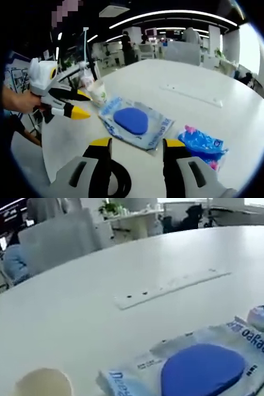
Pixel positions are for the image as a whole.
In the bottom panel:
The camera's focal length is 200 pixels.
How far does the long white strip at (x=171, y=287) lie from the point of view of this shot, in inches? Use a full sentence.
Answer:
From where the picture was taken, the long white strip at (x=171, y=287) is about 17.0 in away.
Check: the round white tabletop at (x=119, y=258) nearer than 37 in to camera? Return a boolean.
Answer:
True
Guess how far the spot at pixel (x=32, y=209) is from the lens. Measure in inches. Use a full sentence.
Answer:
The range from the camera to the spot at pixel (x=32, y=209) is 83.7 in.
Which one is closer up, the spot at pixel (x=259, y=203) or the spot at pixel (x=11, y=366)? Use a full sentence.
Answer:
Weighing the spot at pixel (x=259, y=203) against the spot at pixel (x=11, y=366) for camera distance, the nearer is the spot at pixel (x=11, y=366).
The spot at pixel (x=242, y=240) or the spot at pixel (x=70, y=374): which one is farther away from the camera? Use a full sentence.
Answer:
When the spot at pixel (x=242, y=240) and the spot at pixel (x=70, y=374) are compared by camera distance, the farther is the spot at pixel (x=242, y=240).
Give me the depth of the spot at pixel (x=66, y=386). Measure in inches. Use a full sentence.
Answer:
Seen from the camera, the spot at pixel (x=66, y=386) lies at a depth of 5.6 in.
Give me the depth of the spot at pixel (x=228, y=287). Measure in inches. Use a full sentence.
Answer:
The spot at pixel (x=228, y=287) appears at a camera distance of 15.7 in.
